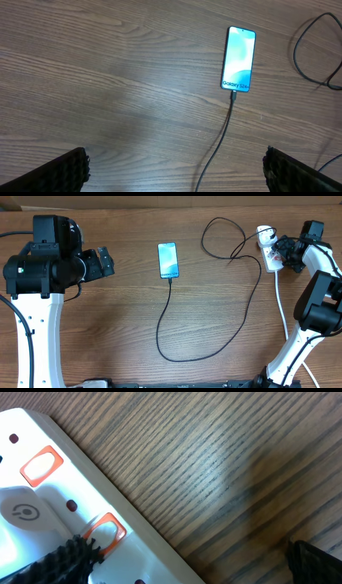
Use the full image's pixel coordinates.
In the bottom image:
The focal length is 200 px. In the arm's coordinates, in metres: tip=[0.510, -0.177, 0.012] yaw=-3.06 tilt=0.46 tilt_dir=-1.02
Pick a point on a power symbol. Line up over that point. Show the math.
Power symbol: pixel (23, 512)
Spot straight below the gripper: (202, 536)
Gap right in the picture ≈ -0.069 m
Gap up in the picture ≈ 0.020 m
Picture right, in the arm's axes = (cos(yaw), sin(yaw)) = (cos(-3.06), sin(-3.06)) = (-0.997, -0.082)
Picture up, in the arm's axes = (-sin(yaw), cos(yaw)) = (0.082, -0.997)
Move = gap right * picture right + gap up * picture up = -0.069 * (-0.997, -0.082) + 0.020 * (0.082, -0.997) = (0.070, -0.014) m
Goal = tip + move = (0.510, -0.177) + (0.070, -0.014) = (0.580, -0.191) m
Distance to move = sqrt(0.070^2 + (-0.014)^2) = 0.071 m
Lined up before the move (within 0.02 m)? 0.071 >= 0.02, so no
